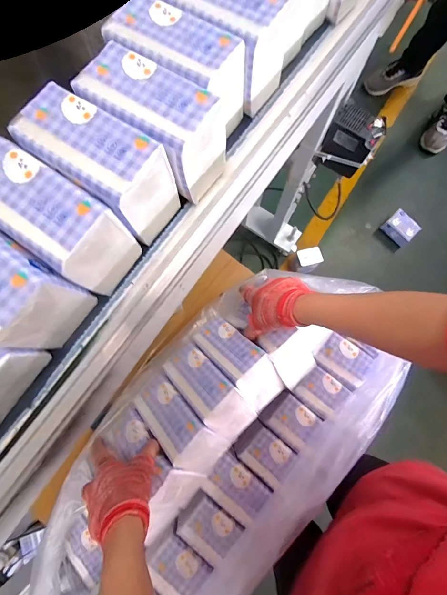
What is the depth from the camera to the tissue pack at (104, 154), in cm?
27.6
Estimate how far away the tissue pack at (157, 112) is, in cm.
28.9
